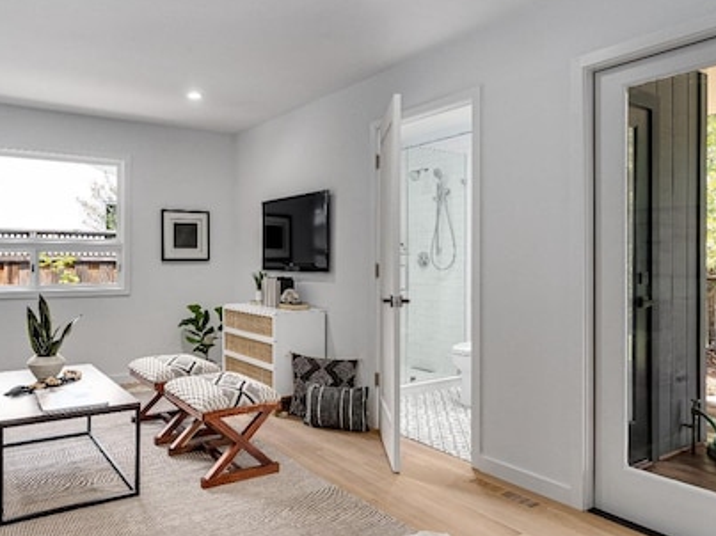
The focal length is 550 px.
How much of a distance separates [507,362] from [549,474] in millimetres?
555

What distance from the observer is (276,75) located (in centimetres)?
372

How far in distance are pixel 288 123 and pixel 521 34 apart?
7.39ft

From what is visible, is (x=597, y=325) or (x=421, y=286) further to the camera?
(x=421, y=286)

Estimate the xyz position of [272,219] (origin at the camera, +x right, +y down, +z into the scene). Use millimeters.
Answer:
(-765, -432, 4743)

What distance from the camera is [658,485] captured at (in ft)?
8.23

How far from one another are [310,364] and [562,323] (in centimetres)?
183

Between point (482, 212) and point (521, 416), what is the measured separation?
1081mm

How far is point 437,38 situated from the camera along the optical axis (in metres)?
3.19

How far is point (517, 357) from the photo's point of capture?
9.65ft

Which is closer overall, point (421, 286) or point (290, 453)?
point (290, 453)

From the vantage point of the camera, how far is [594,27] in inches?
103

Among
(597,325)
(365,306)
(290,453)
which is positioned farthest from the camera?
(365,306)

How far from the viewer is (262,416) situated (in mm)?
2905

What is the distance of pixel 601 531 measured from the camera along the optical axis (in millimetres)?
2490

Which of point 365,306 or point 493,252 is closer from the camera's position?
point 493,252

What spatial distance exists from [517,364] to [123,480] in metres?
2.09

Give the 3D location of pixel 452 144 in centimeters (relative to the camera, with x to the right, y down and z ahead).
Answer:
(85, -116, 529)

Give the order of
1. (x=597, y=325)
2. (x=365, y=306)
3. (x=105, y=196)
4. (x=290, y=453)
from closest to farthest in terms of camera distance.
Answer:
(x=597, y=325) → (x=290, y=453) → (x=365, y=306) → (x=105, y=196)

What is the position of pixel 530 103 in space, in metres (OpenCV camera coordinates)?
(0.84, -0.82, 2.87)

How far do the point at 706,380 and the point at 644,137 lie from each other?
1.05 m

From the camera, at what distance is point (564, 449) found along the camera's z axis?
2745 mm

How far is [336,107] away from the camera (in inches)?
163
